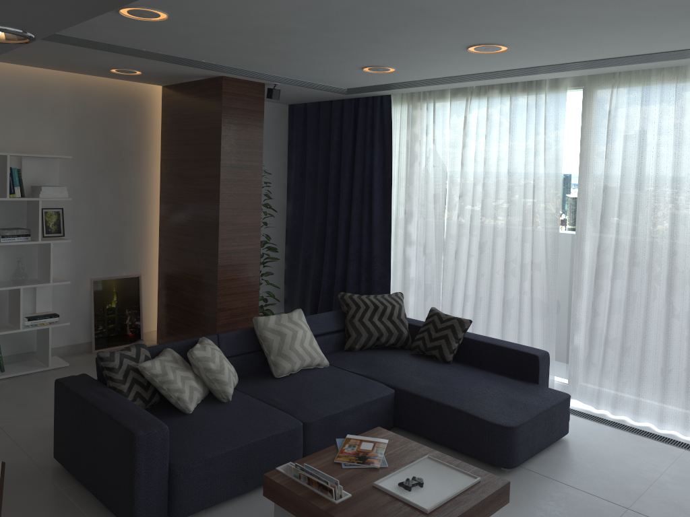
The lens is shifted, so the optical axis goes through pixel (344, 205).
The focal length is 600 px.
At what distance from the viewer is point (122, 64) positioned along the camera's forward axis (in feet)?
15.6

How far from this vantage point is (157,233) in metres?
6.00

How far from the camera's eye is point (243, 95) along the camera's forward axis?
17.3 feet

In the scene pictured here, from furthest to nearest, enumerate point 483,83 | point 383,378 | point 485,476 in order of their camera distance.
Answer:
point 483,83, point 383,378, point 485,476

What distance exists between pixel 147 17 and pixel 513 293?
3587 mm

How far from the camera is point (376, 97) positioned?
6.02m

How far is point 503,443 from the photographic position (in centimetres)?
349

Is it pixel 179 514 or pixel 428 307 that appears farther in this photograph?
pixel 428 307

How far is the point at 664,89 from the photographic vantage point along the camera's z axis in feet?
13.7

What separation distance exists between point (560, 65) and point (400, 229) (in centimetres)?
237

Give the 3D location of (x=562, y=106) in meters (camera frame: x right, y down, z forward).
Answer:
(1.74, -0.79, 4.76)

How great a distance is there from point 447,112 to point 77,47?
315cm

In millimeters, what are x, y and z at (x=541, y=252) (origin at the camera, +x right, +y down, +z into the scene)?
(1621, 391, 4913)

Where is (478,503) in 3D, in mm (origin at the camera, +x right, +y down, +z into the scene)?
(570, 1271, 2538)

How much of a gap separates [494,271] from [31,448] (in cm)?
369

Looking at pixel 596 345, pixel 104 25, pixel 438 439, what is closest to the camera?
pixel 104 25

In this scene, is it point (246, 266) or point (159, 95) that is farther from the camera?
point (159, 95)

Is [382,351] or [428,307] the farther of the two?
[428,307]

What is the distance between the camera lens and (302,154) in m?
6.84

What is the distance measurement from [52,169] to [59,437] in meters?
2.64

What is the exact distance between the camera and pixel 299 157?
6845 millimetres

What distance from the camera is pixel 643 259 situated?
4308 mm

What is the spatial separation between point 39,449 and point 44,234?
2133 mm
